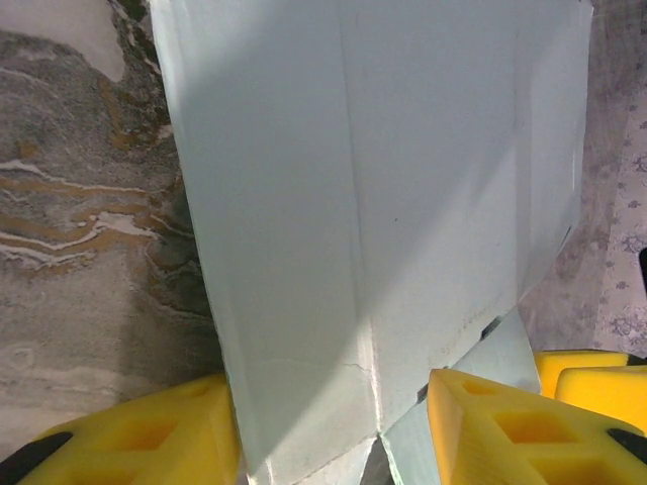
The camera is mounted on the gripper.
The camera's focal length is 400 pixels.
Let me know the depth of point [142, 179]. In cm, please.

7.7 cm.

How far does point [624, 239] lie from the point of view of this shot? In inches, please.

22.0 in.

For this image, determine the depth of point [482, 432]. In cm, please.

6.3 cm.

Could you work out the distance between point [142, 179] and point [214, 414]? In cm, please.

4.7 cm.

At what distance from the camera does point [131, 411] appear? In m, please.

0.072 m.

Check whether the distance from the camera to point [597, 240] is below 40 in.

Yes.

